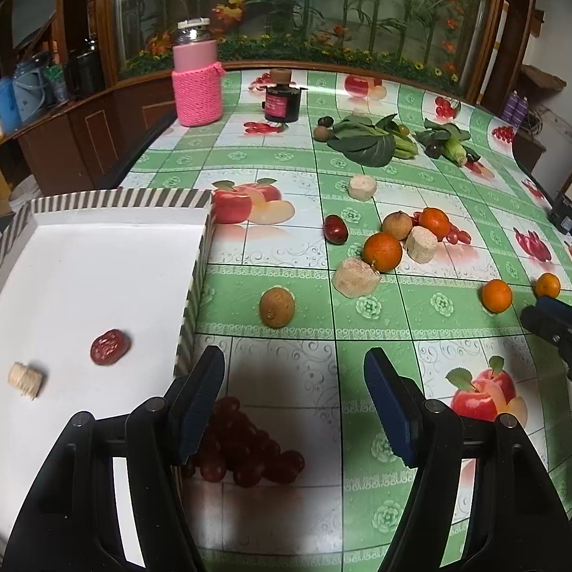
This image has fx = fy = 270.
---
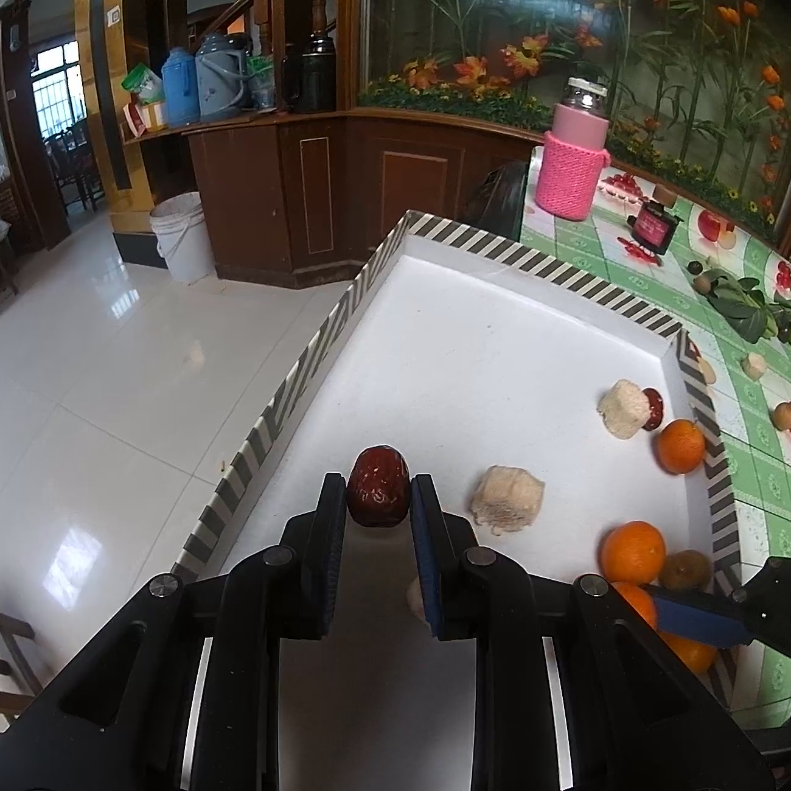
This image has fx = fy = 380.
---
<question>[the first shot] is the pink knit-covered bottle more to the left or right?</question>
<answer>left</answer>
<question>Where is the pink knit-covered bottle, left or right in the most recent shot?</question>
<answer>right</answer>
